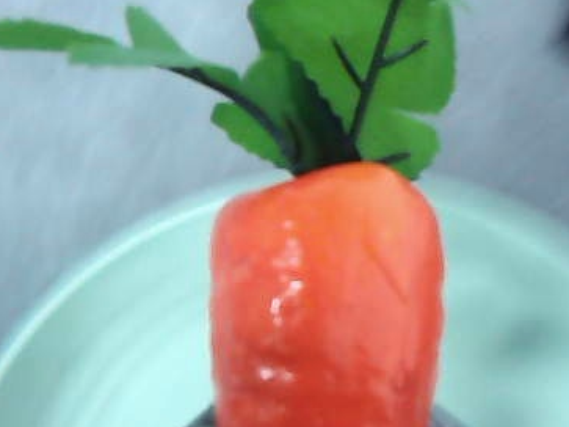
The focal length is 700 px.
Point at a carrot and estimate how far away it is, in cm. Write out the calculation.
Position in the image: (326, 310)
Opposite edges: (217, 410), (428, 410)
Apparent size = 428 - 217 = 211 px
True size ≈ 3.1 cm
Depth = focal length * true size / apparent size = 700 * 3.1 / 211 = 10.3 cm
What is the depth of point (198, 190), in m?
0.262
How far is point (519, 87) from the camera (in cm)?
29.2
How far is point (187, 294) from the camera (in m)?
0.238
